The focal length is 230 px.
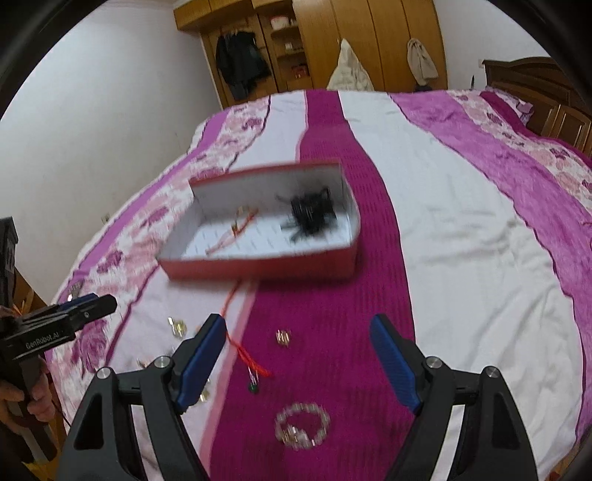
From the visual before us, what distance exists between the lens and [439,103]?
797mm

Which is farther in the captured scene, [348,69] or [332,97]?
[348,69]

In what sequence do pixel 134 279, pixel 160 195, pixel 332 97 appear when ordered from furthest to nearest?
pixel 332 97, pixel 160 195, pixel 134 279

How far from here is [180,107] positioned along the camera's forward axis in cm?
187.3

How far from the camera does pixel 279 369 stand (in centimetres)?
19.5

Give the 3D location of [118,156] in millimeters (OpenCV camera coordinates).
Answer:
(-1444, -815, 1279)

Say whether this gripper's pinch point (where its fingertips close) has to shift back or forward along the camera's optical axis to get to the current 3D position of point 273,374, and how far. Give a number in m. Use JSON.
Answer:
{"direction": "forward", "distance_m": 0.063}

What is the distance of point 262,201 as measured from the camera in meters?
0.387

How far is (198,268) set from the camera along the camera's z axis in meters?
0.276

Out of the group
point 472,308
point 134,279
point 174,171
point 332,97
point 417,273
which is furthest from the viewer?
point 332,97

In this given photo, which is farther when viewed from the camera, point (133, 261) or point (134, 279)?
point (133, 261)

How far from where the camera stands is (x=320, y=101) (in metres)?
0.972

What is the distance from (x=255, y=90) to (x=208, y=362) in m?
3.323

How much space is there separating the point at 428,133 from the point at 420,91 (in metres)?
1.968

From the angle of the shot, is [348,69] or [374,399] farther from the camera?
[348,69]

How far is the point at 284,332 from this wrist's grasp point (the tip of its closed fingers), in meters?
0.104

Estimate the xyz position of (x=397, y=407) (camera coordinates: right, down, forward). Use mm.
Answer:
(86, 127, 147)

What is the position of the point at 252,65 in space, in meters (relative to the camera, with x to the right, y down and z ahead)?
(-0.553, -2.417, 2.070)

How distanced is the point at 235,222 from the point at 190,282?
136 mm

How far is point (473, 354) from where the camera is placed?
154 millimetres

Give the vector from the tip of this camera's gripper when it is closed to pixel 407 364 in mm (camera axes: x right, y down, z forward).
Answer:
(39, 3, -60)

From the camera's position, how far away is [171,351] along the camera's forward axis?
22.5 cm

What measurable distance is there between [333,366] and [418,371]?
0.138 meters

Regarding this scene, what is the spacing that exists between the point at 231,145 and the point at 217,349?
0.920 m

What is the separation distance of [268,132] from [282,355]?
35.64 inches

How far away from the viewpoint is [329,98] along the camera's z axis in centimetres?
96.6

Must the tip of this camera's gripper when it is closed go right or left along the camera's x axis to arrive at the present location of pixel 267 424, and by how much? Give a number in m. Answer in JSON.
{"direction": "left", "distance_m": 0.027}
